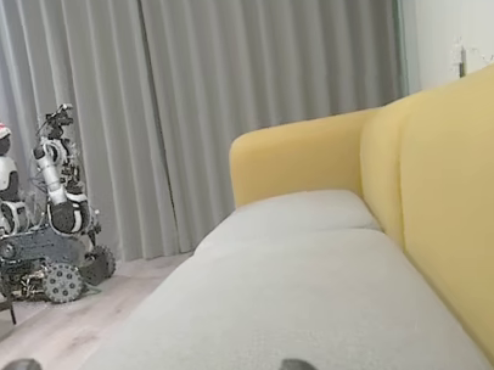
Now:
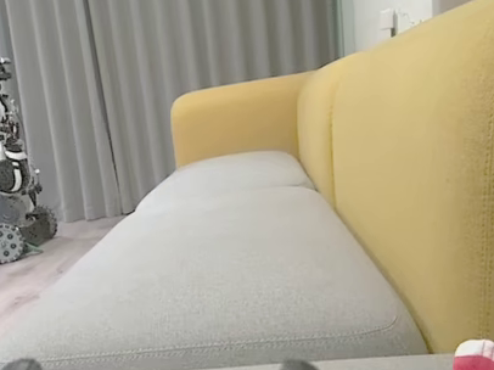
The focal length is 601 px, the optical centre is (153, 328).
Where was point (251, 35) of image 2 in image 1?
[311, 76]
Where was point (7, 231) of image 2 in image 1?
[67, 271]
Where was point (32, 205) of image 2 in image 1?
[91, 244]
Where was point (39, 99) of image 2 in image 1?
[100, 142]
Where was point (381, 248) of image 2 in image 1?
[461, 300]
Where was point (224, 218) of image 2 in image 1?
[288, 265]
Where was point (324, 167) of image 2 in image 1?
[392, 208]
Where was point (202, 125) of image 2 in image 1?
[261, 165]
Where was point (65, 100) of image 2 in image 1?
[125, 142]
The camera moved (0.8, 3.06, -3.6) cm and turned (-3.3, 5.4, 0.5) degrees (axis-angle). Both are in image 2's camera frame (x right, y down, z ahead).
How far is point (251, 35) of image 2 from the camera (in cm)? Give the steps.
In image 1: (311, 76)
Lens distortion: small
Corrected for the turn = (311, 76) rotated by (3.3, -5.4, -0.5) degrees = (253, 39)
Shift in y = 39 - 35 = 4 px, too small to triangulate
Depth ~ 347.5 cm
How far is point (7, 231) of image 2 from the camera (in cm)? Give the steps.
In image 1: (67, 271)
Lens distortion: small
Corrected for the turn = (67, 271) rotated by (3.3, -5.4, -0.5) degrees = (7, 235)
Shift in y = 235 - 231 = 4 px, too small to triangulate
Depth ~ 304.4 cm
